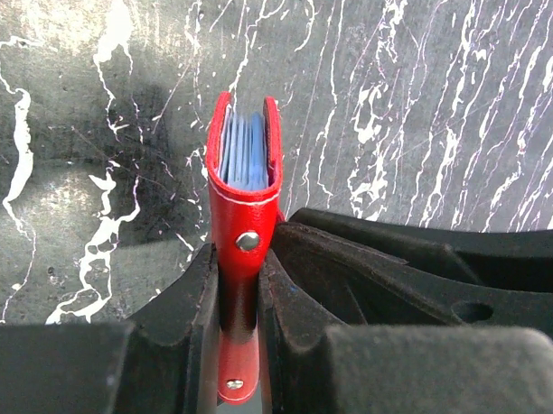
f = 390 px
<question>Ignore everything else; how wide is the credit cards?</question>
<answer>About 1.3 cm.</answer>
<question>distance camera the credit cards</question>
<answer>About 11.1 cm.</answer>
